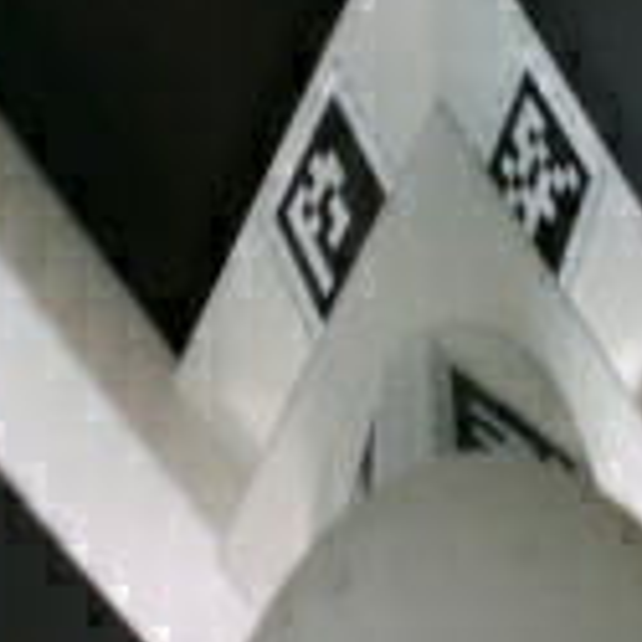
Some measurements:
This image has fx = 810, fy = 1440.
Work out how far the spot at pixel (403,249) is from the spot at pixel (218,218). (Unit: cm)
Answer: 7.3
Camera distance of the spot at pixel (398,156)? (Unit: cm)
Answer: 16.8
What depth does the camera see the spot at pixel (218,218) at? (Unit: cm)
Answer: 18.9
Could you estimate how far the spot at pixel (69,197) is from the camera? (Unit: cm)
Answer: 19.1
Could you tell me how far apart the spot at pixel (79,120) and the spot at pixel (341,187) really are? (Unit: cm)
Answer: 5.9
